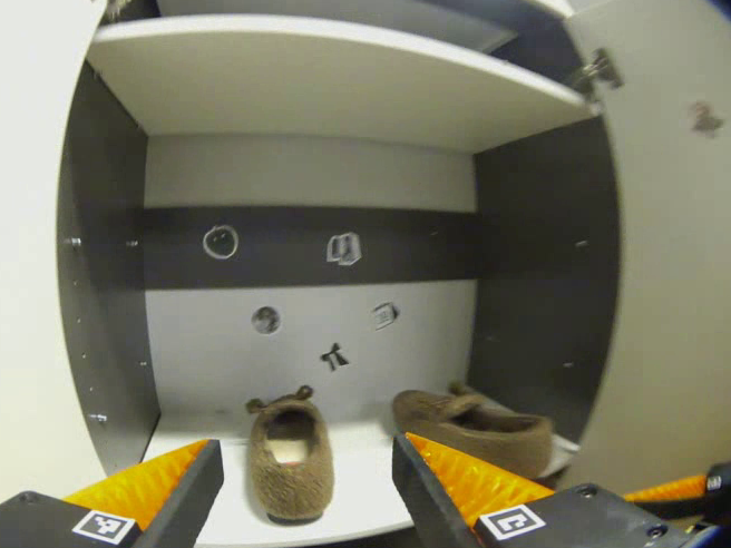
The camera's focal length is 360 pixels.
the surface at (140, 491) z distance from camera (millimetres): 78
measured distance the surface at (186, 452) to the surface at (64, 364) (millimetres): 100
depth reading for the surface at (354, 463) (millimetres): 352
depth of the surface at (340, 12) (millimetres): 360
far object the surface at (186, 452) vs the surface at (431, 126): surface at (431, 126)
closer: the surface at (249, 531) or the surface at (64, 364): surface at (64, 364)
